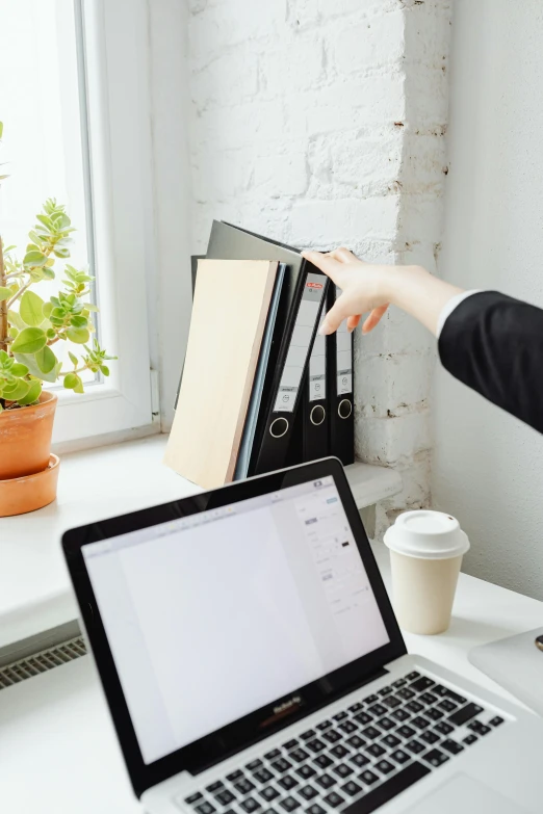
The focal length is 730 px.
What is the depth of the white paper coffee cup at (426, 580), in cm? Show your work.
Edges: (426, 510), (426, 635)
Actual span ≈ 14.9 cm
Apparent span = 635 - 510 = 125 px
Distance from the camera = focal length · actual span / apparent span = 730 · 14.9 / 125 = 87.0 cm
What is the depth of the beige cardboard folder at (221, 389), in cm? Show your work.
Edges: (242, 259), (200, 488)
Actual span ≈ 36.0 cm
Apparent span = √((242 - 200)² + (488 - 259)²) = 233 px
Distance from the camera = focal length · actual span / apparent span = 730 · 36.0 / 233 = 112.8 cm
